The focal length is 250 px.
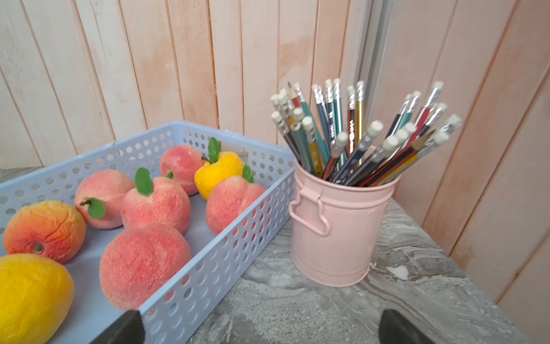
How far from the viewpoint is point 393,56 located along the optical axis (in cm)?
41.3

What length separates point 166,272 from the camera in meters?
0.20

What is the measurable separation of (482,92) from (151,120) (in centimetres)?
49.4

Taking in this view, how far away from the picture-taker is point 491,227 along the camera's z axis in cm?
28.5

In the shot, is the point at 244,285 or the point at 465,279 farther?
the point at 465,279

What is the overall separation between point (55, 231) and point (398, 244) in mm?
383

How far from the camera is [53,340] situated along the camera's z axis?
19.6cm

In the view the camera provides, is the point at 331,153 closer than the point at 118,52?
Yes

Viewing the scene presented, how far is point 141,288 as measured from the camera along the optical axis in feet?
0.64

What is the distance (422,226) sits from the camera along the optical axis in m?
0.38

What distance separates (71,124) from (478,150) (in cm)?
62.8

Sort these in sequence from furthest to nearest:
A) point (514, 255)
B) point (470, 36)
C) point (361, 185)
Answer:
point (470, 36)
point (514, 255)
point (361, 185)

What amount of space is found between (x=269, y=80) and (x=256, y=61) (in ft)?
0.13

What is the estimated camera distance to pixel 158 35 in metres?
0.41

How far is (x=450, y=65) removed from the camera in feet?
1.03

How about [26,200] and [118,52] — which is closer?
[26,200]

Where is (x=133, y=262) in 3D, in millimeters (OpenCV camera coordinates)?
(-118, 71, 196)

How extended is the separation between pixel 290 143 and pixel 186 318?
15.6cm

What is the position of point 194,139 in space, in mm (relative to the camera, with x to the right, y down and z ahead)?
(-137, -50, 411)

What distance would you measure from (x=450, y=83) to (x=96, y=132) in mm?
573

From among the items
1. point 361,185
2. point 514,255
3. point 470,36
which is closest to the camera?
point 361,185

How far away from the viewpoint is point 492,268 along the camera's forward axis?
0.29 meters

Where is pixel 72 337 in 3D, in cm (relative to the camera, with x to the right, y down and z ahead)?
(-17.6, 13.4, 19.9)
